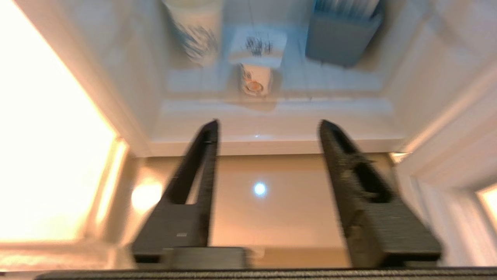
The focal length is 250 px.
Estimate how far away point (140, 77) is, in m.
0.268
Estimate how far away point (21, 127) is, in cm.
38.6
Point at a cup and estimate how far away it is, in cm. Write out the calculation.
Location: (256, 83)
Edges: (240, 79), (271, 82)
Size in the image = sqrt((271 - 240)^2 + (82 - 79)^2) = 31 px
True size: about 4.1 cm
Distance = focal length * true size / size in the image = 250 * 4.1 / 31 = 33.1 cm
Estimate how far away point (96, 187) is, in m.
0.334
